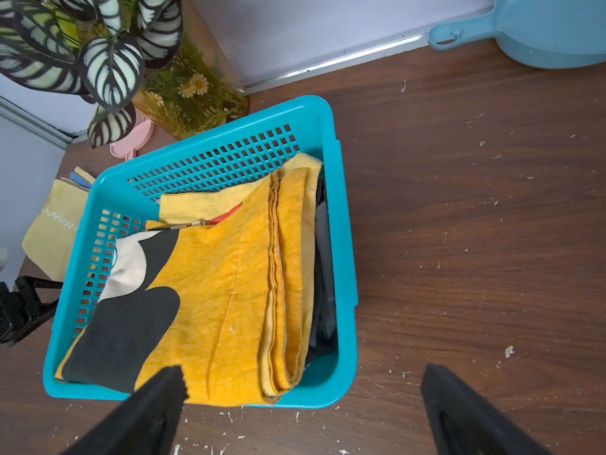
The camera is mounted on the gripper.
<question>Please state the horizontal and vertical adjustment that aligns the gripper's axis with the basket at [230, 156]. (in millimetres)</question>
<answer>Left by 71 millimetres, then up by 23 millimetres.</answer>
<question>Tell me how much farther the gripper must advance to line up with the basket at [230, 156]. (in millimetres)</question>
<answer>266 millimetres.</answer>
